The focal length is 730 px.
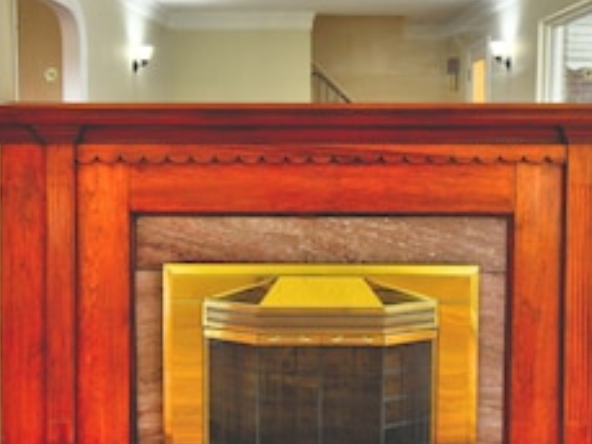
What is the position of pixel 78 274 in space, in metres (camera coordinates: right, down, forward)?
(-0.71, 0.17, 2.41)

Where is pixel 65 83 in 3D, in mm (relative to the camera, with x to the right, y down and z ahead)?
(-794, -485, 2497)

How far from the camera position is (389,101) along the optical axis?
2.39 meters

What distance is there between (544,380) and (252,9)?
1577 mm

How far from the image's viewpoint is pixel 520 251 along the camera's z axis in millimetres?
2383

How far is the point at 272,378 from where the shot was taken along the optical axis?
2.38m

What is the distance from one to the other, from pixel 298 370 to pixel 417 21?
4.02 feet

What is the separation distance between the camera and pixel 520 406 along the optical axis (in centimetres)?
243

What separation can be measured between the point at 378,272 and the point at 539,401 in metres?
0.68

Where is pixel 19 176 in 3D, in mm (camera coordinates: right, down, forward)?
(-896, -154, 2364)

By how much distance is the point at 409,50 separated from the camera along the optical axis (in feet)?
7.95

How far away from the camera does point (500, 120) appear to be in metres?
2.28

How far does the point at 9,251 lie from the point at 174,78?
78 centimetres

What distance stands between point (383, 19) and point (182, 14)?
690 millimetres

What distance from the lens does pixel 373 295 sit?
237 centimetres

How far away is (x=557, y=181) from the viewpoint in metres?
2.36

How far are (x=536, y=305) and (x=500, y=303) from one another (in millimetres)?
115

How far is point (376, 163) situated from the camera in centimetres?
235
